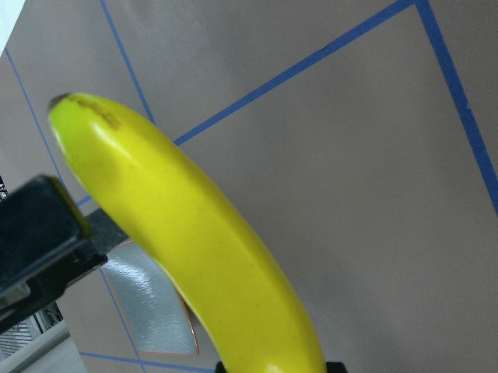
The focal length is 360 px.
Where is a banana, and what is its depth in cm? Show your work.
Location: (154, 192)
Endpoints: (156, 261), (231, 203)
Size in the image = √((231 - 156)² + (261 - 203)²) = 95 px
Real size ≈ 3.5 cm
Distance = focal length × real size / size in the image = 360 × 3.5 / 95 = 13.3 cm
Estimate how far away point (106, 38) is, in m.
0.579
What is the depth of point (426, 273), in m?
0.366
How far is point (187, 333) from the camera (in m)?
0.593
